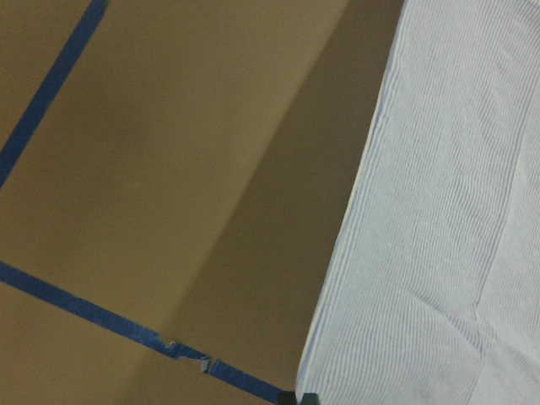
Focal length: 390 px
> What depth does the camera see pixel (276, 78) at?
9.7 in
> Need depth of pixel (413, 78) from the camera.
10.3 in
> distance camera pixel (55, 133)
8.8 in
